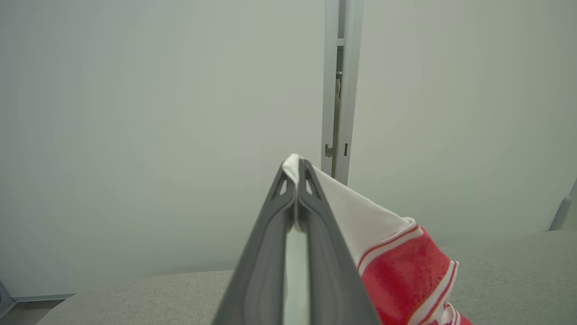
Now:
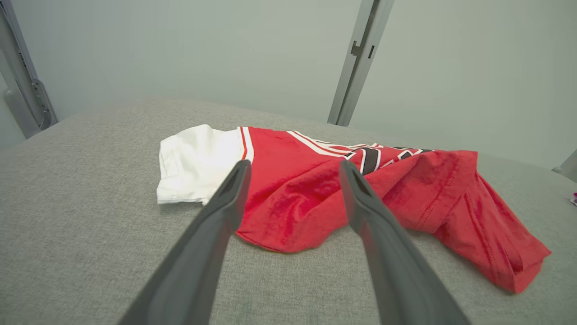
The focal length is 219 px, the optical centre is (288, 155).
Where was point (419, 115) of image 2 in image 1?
[413, 193]
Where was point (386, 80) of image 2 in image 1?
[369, 170]
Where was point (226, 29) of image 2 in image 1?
[188, 163]
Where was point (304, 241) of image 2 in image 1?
out of view
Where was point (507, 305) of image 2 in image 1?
out of view
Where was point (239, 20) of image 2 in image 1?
[200, 152]
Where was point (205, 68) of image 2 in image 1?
[171, 205]
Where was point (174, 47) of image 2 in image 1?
[132, 192]
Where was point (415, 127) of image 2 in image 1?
[413, 205]
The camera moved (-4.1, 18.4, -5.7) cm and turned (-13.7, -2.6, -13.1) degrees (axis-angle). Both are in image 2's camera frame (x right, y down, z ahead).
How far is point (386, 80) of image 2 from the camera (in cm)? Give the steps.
Same point in image 1: (369, 170)
Lens distortion: small
Corrected for the turn = (369, 170) rotated by (13.7, 2.6, 13.1) degrees = (381, 137)
Shift in y = 137 - 80 = 57 px
Pixels from centre = 137 - 155 = -18 px
Depth = (focal length * move down - pixels from centre * move ahead) / shift = (219 * 18.4 - (-18) * (-5.7)) / 57 = (4029.6 - 102.6) / 57 = 3927 / 57 = 68.9 cm
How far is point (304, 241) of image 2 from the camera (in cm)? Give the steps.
Same point in image 1: out of view, so can't triangulate
Depth by eye ≈ 19.5 cm
